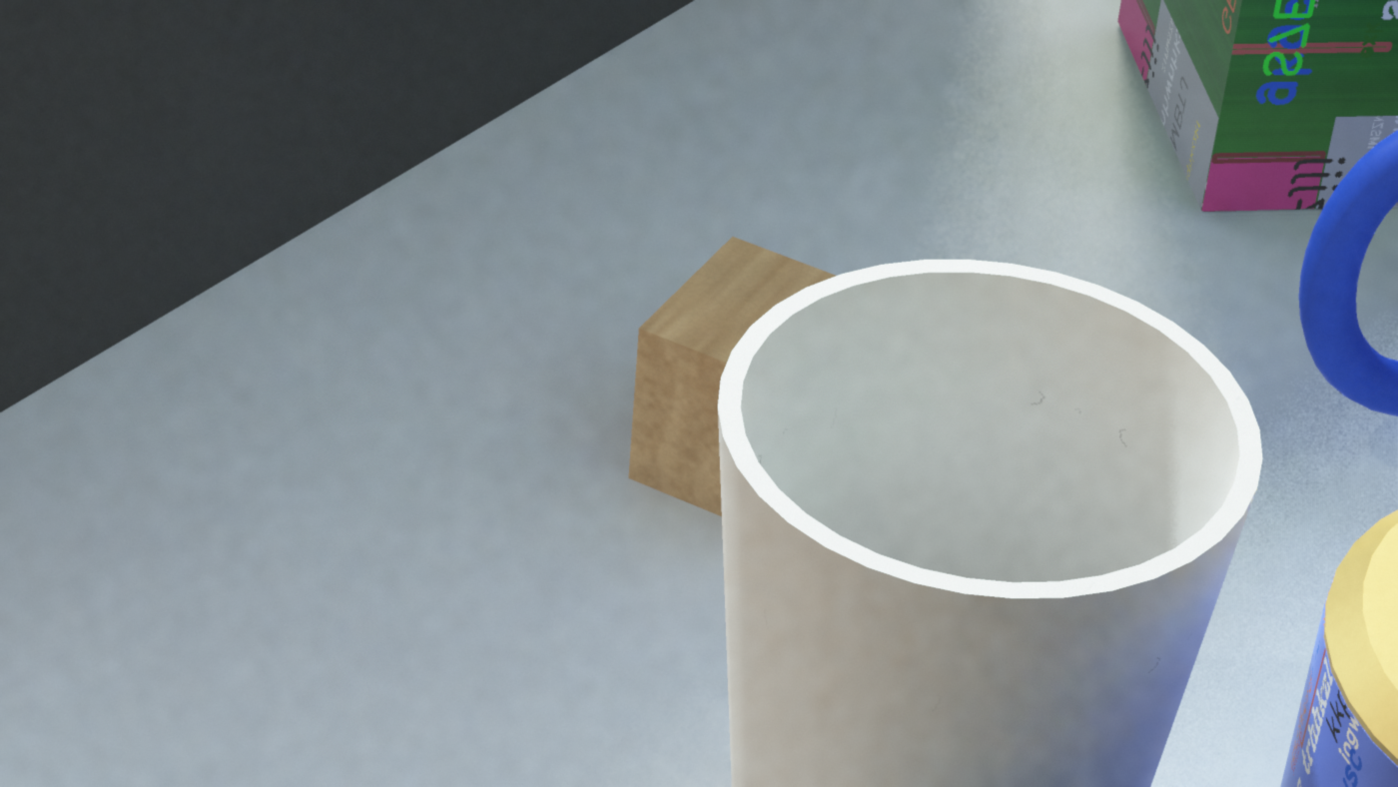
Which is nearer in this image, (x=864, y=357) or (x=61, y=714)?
(x=864, y=357)

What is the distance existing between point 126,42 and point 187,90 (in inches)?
0.87

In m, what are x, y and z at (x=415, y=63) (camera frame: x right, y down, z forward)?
(-0.057, -0.066, 0.663)

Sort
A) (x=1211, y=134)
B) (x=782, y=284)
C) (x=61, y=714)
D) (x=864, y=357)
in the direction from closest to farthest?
(x=864, y=357)
(x=61, y=714)
(x=782, y=284)
(x=1211, y=134)

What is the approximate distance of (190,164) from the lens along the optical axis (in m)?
0.619

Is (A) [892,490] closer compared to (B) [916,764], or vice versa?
(B) [916,764]

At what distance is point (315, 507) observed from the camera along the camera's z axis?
591mm

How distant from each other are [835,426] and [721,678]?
0.098m

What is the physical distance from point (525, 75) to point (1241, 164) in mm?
150

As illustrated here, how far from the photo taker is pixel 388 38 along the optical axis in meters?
0.652

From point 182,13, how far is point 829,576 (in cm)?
22.7

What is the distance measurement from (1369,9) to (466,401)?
0.197m

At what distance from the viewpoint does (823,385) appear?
1.544ft

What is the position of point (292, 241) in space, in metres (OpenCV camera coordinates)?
(-0.080, -0.030, 0.655)

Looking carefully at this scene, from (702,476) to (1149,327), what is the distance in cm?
14.7

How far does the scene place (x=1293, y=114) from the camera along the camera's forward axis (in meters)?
0.671

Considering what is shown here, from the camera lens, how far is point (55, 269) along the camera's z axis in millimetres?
601

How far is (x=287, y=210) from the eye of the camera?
0.650 meters

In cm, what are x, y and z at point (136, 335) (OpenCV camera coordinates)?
(-10.6, -1.1, 62.8)

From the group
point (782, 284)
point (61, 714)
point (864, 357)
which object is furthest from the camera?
point (782, 284)

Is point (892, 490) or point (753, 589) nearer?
point (753, 589)

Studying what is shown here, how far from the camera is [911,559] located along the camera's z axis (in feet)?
1.625

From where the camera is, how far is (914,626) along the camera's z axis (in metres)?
0.421
